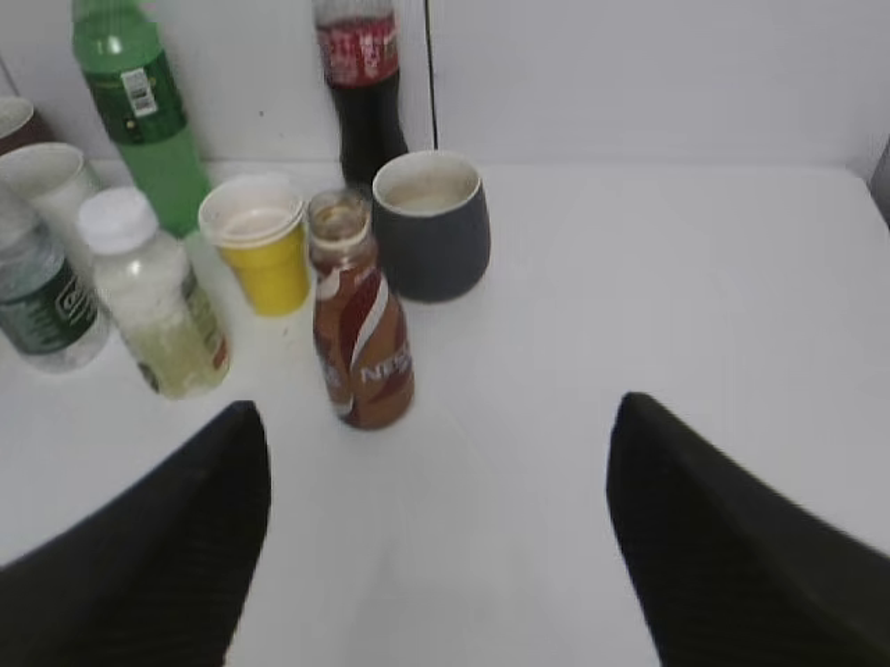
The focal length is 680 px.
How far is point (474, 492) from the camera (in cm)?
39.7
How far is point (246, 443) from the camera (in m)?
0.109
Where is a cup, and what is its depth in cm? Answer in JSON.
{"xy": [452, 256], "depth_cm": 47.3}
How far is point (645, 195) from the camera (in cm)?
57.8
